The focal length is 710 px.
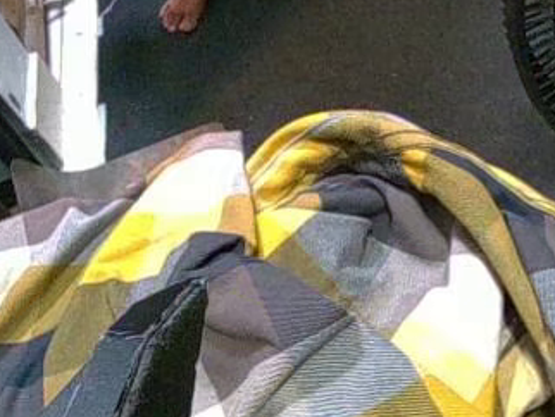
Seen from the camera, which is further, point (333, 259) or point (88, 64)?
point (88, 64)

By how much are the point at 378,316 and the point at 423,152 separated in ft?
0.197

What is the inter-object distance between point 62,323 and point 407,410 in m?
0.127

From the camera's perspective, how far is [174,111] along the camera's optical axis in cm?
108.5

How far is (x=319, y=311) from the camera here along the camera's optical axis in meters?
0.207

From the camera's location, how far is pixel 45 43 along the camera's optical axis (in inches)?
48.95

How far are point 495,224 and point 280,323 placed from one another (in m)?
0.074

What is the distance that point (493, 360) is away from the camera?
0.205 metres

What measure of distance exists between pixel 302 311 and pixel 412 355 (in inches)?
1.40

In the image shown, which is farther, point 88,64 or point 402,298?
point 88,64

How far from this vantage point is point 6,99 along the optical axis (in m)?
0.994

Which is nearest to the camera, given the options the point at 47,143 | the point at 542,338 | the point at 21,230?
the point at 542,338

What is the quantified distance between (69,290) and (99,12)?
3.593 ft

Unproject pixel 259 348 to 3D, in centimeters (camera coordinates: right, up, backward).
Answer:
(-0.5, -4.1, -20.6)

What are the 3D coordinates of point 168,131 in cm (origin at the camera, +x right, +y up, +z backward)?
(-16.1, 11.3, -106.1)

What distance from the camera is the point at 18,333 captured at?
27.3 cm

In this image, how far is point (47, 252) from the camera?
291mm

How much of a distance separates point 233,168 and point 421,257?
8.3cm

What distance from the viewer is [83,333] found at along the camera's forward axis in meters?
0.244

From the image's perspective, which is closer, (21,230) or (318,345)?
(318,345)

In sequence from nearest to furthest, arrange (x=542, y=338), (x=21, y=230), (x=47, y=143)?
(x=542, y=338), (x=21, y=230), (x=47, y=143)

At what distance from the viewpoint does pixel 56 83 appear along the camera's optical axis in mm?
1158

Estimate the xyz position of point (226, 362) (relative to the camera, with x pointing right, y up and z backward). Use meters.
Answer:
(-0.015, -0.046, -0.211)
